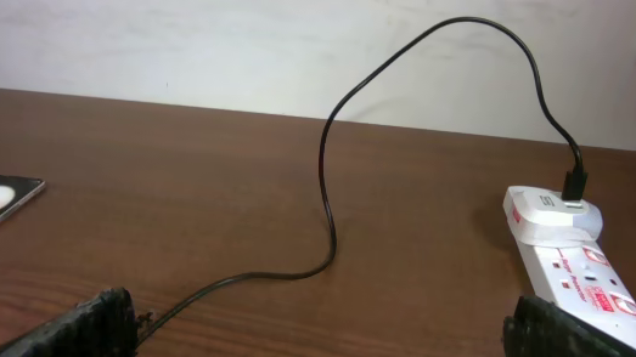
Query: Looking at this photo, what's the depth of the spot at pixel (510, 7)? No need to be exact.
Result: 508 millimeters
Query: Estimate depth: the spot at pixel (594, 265). No need to be exact.
Result: 321 millimeters
Query: Estimate the camera's range to the spot at pixel (6, 7). No need to be exact.
Result: 621 millimeters
Query: I need to know which of the spot at pixel (118, 15) and the spot at pixel (341, 254) is farther from the camera.
Result: the spot at pixel (118, 15)
Query: For this image, determine the depth of the spot at pixel (74, 27). No need to be exact.
Result: 619 millimeters
